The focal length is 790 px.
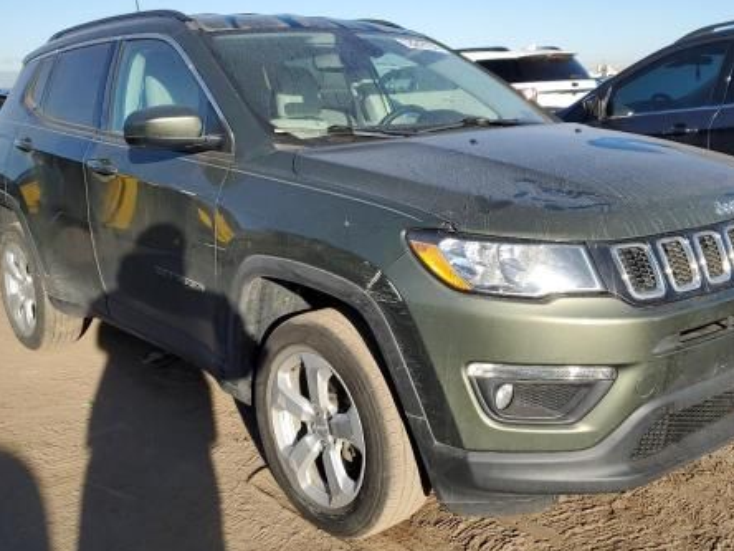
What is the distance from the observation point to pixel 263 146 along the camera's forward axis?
2956mm

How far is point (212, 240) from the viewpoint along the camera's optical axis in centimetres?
305

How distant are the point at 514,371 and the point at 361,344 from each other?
56 centimetres

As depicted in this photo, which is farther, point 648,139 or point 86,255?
point 86,255

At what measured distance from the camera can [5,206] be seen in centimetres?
488

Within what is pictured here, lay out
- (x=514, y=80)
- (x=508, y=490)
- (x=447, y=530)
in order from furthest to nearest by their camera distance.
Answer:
(x=514, y=80), (x=447, y=530), (x=508, y=490)

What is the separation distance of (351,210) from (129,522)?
4.89 ft

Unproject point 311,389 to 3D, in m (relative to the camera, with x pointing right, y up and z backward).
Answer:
(-0.19, -0.40, -2.78)

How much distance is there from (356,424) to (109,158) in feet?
6.21

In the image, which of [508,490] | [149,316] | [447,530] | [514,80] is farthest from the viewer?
[514,80]

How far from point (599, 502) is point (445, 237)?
1362mm

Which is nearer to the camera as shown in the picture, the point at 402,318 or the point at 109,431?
the point at 402,318

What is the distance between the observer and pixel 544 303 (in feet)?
7.08

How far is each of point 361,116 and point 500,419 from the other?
157 centimetres

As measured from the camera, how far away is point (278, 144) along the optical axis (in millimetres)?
2945

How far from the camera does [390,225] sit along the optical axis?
7.77 ft

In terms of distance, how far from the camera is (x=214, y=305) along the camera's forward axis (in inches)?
123

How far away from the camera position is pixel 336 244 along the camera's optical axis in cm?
251

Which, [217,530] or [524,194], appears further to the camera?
[217,530]

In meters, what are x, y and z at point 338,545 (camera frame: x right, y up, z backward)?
(-0.10, -0.95, -2.79)

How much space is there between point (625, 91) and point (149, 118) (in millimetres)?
4181

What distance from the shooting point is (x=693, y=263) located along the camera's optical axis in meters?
2.30

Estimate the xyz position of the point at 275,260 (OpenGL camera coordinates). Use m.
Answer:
(-0.31, 0.05, -2.74)
